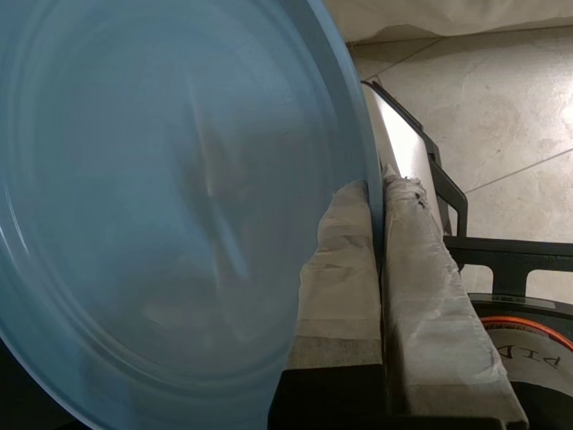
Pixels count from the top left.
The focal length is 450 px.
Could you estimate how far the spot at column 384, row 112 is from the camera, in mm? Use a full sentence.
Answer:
The distance from the camera to the spot at column 384, row 112 is 777 millimetres.
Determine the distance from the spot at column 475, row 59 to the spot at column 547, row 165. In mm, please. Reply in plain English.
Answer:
Straight-line distance, the spot at column 475, row 59 to the spot at column 547, row 165: 296 millimetres.
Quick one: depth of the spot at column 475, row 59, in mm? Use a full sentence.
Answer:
The spot at column 475, row 59 is at a depth of 982 millimetres.
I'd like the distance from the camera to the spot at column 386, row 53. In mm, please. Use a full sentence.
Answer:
The spot at column 386, row 53 is at a depth of 1074 millimetres.
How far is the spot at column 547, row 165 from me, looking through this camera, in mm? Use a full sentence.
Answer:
The spot at column 547, row 165 appears at a camera distance of 957 millimetres.
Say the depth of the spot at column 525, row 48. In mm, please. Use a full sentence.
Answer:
Judging by eye, the spot at column 525, row 48 is 928 millimetres from the camera.
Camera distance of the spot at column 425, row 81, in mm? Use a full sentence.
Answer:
Along the camera's viewing axis, the spot at column 425, row 81 is 1045 millimetres out.
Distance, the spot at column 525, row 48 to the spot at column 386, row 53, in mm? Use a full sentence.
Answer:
The estimated distance from the spot at column 386, row 53 to the spot at column 525, row 48 is 318 millimetres.
